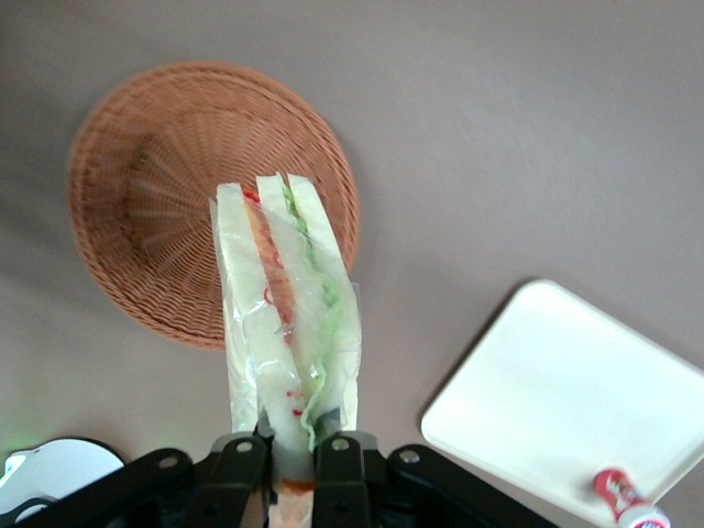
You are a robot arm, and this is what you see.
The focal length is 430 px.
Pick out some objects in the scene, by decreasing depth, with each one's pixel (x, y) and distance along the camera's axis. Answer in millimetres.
white rectangular tray: [558, 393]; 564 mm
brown wicker basket: [146, 165]; 455 mm

